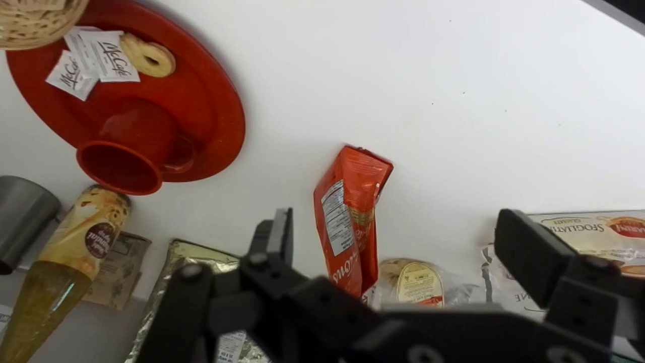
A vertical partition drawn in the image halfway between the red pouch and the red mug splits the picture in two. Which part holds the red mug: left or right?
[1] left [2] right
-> 1
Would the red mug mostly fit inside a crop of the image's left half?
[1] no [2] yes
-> 2
